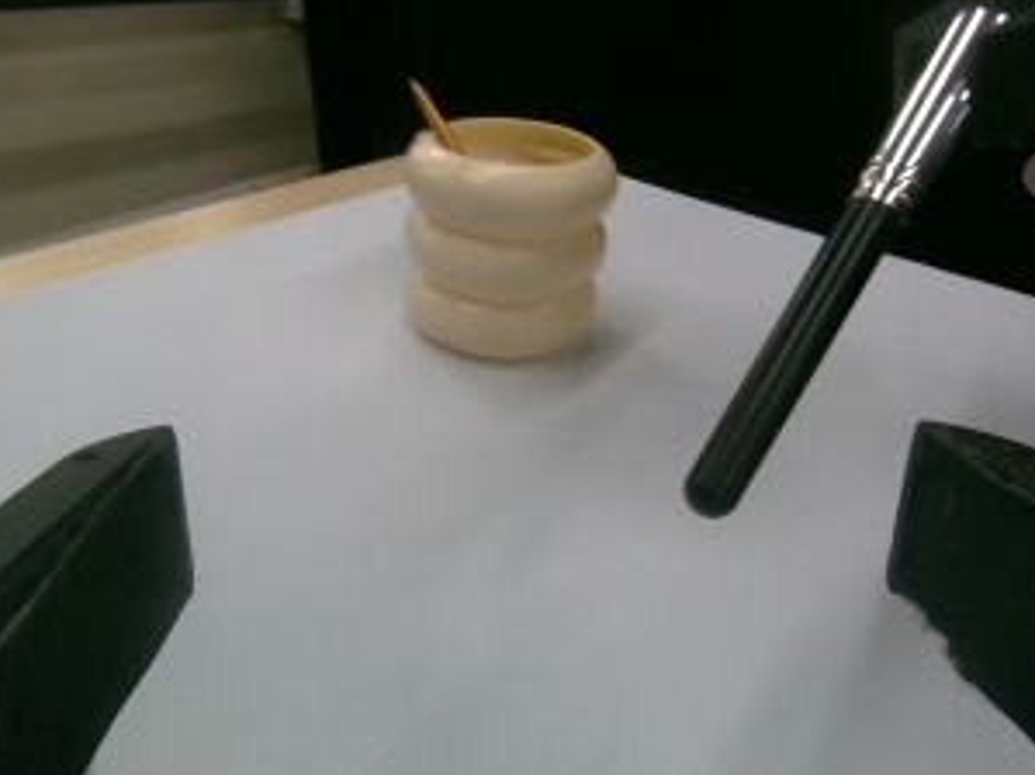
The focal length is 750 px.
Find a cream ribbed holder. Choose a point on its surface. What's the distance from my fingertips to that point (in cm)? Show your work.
Where the fingertips would meet: at (528, 455), depth: about 11.4 cm
Cream ribbed holder: at (510, 198), depth: about 32.8 cm
Forward = object depth - fingertip depth = 32.8 - 11.4 = 21.4 cm
Right of the fingertips: about 1.0 cm
Down from the fingertips: about -9.8 cm
Distance = sqrt(forward^2 + right^2 + down^2) = sqrt(21.4^2 + 1.0^2 + (-9.8)^2) = 23.6 cm
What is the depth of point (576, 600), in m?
0.258
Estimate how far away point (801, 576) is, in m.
0.272
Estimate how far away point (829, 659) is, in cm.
24.3
